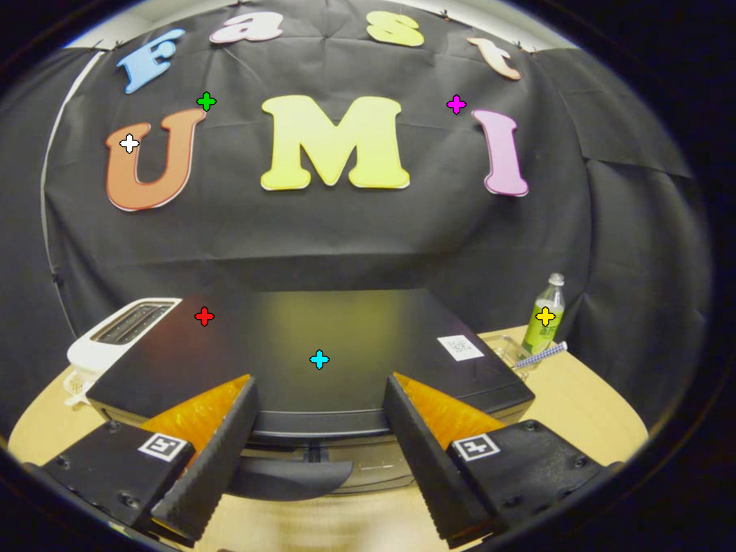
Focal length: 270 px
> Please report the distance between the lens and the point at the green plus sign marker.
~46.7 cm.
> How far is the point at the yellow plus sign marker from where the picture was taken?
~40.5 cm.
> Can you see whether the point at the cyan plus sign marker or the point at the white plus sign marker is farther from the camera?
The point at the white plus sign marker.
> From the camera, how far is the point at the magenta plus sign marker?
~60.3 cm.
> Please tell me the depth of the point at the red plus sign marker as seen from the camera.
~24.3 cm.
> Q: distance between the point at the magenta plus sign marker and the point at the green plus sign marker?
~70.4 cm.
